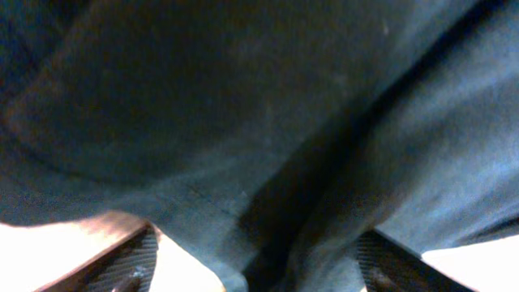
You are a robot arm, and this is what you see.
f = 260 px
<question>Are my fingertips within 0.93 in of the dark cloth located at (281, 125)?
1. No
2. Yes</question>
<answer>1</answer>
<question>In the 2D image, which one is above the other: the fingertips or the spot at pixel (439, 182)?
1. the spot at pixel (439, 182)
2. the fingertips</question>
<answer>1</answer>
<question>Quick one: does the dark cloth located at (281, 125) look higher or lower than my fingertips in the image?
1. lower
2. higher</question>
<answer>2</answer>
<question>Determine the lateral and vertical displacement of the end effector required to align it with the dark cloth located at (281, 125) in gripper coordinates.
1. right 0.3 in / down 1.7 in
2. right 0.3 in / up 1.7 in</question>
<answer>2</answer>
